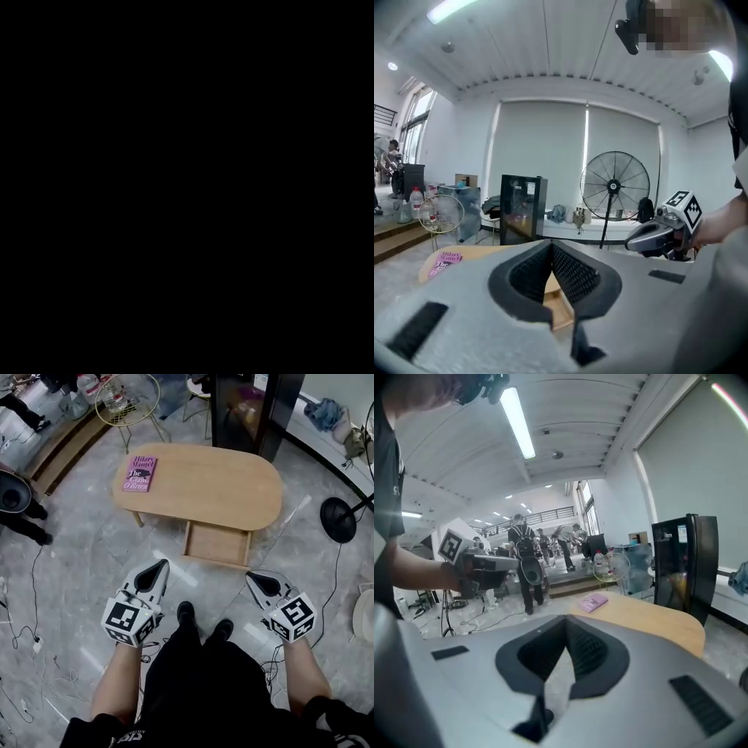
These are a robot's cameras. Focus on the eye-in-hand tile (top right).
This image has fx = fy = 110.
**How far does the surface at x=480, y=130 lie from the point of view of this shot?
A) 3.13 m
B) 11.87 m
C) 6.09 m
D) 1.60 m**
D

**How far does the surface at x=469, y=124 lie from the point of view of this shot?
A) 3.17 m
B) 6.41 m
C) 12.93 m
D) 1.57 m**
D

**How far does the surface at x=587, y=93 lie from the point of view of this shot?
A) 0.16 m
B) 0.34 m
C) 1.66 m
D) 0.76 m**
C

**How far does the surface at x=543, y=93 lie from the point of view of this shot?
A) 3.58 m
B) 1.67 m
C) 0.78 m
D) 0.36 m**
B

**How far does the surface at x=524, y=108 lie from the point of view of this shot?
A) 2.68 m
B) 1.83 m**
B

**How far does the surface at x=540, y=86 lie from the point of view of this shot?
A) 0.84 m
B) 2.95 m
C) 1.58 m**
C

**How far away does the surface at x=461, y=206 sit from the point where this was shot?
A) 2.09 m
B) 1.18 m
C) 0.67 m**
B

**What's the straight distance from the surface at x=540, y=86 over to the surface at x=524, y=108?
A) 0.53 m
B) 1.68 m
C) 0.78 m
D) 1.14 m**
A

